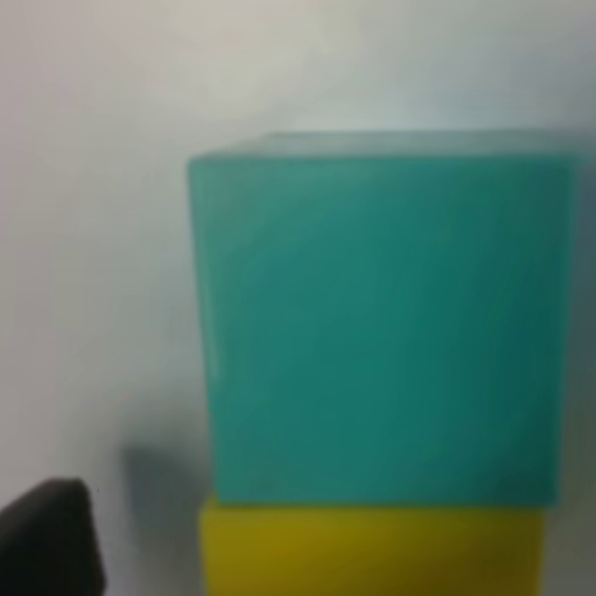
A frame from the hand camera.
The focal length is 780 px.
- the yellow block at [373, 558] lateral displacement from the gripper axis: 5 millimeters left.
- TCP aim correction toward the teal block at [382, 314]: 4 millimeters left, 39 millimeters up.
